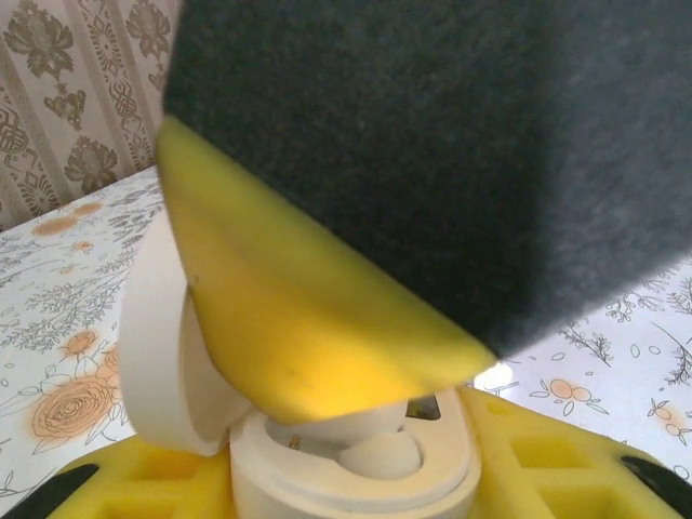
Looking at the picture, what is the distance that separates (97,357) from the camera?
0.860 feet

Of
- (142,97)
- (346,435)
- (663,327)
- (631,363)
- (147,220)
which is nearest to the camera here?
(346,435)

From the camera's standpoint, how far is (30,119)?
438 millimetres

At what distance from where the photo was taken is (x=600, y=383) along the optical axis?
225 mm

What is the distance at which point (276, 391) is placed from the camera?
49 millimetres

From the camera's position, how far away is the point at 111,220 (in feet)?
1.409

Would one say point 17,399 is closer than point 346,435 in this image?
No

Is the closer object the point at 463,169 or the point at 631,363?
the point at 463,169

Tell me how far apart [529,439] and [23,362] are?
30.5 cm

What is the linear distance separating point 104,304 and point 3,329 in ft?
0.211

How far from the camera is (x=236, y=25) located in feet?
0.109

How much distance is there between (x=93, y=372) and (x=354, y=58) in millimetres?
281

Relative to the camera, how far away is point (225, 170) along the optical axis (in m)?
0.035

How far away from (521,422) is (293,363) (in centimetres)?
4.8

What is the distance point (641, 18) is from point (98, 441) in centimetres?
25.8

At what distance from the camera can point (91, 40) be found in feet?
1.564

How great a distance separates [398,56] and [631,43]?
1.6cm

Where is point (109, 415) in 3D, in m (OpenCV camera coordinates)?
(-0.129, 0.084, 0.224)

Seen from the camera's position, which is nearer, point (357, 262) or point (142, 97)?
point (357, 262)

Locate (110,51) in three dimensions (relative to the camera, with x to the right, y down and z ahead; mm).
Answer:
(-286, -250, 499)

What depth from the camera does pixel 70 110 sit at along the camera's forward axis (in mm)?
471

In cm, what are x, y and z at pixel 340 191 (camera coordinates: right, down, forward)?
(-0.1, -0.5, 3.3)

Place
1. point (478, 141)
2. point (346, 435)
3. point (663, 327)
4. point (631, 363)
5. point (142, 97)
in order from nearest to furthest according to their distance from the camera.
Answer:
1. point (478, 141)
2. point (346, 435)
3. point (631, 363)
4. point (663, 327)
5. point (142, 97)
